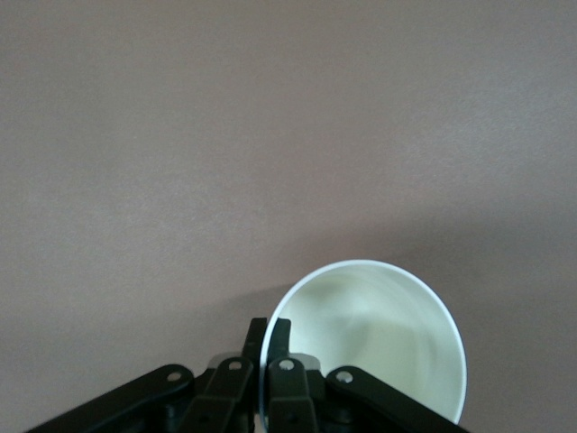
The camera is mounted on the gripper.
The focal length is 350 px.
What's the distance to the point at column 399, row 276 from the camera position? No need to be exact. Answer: 15 cm.
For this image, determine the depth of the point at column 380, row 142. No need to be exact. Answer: 21 cm.
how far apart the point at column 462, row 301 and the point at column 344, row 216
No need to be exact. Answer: 8 cm.
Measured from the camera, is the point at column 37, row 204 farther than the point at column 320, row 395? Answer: Yep.
